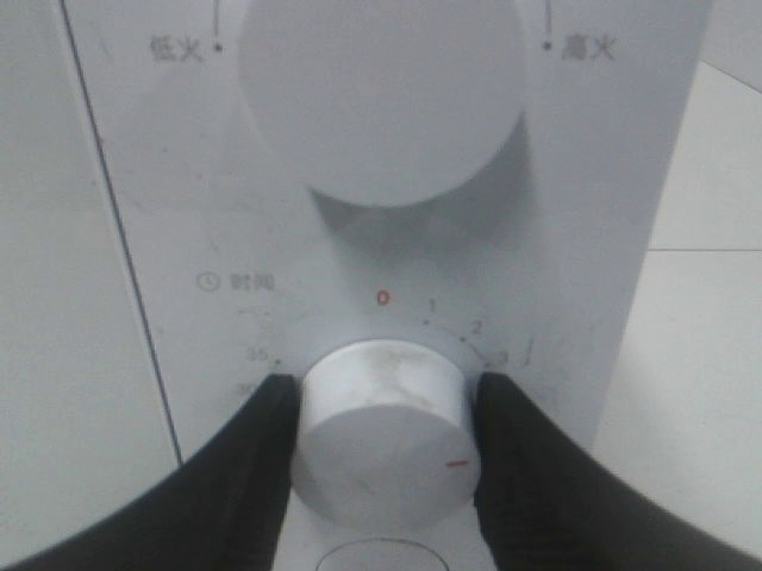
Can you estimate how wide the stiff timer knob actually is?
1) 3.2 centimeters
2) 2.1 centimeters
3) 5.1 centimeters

1

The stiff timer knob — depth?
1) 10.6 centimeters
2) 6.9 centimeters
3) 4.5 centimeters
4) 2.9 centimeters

1

